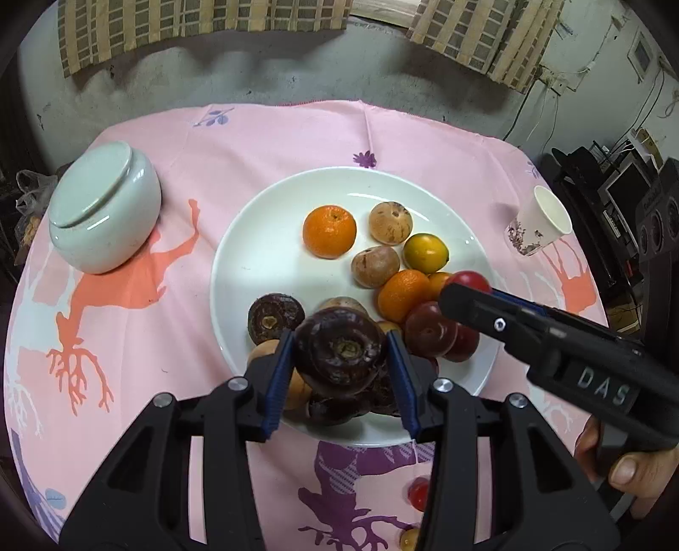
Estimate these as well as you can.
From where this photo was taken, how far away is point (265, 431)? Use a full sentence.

The estimated depth of point (265, 431) from the camera is 62 millimeters.

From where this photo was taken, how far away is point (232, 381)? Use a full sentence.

The estimated depth of point (232, 381) from the camera is 75 millimeters.

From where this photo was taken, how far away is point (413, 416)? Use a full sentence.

The estimated depth of point (413, 416) from the camera is 66 millimeters.

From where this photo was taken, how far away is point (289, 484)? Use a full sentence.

The estimated depth of point (289, 484) from the camera is 141 millimeters.

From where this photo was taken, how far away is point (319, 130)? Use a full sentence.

The estimated depth of point (319, 130) from the camera is 323 millimeters.

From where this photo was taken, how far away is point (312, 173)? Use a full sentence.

The estimated depth of point (312, 173) from the camera is 249 millimeters.

